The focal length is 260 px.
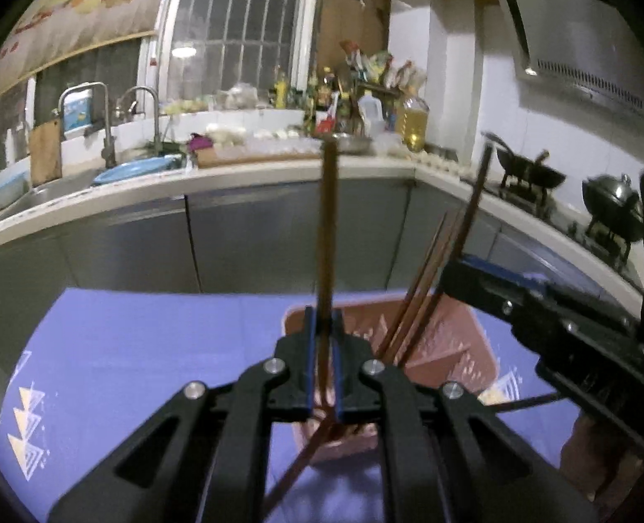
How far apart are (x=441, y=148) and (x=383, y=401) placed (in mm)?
1215

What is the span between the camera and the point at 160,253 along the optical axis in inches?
21.69

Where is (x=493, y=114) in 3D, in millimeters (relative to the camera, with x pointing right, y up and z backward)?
(828, 703, -875)

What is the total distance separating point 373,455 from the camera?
0.184 meters

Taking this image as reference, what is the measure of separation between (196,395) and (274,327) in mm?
256

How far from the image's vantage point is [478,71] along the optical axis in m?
0.806

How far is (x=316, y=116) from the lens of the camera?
1045 mm

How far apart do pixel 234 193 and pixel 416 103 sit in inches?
33.06

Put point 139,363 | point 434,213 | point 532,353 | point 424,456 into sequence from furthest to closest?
1. point 434,213
2. point 532,353
3. point 139,363
4. point 424,456

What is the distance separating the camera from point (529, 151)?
2.572 feet

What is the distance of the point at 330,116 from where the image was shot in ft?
3.366

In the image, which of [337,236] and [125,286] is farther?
[337,236]

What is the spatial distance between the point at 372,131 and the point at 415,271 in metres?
0.601

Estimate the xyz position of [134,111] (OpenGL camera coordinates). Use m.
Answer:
(-0.795, 0.630, -0.728)

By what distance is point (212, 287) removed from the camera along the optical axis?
2.214 ft

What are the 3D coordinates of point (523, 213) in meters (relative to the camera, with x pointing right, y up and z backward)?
(0.569, 0.133, -0.552)

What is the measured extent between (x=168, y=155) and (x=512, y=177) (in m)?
1.202

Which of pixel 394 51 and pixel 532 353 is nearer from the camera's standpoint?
pixel 532 353

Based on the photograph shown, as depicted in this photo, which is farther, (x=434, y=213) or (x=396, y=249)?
(x=396, y=249)

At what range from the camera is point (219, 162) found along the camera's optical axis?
1.935ft

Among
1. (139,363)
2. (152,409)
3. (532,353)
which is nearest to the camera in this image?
(152,409)

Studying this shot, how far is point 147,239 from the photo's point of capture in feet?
1.699

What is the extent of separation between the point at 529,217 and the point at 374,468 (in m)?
0.709
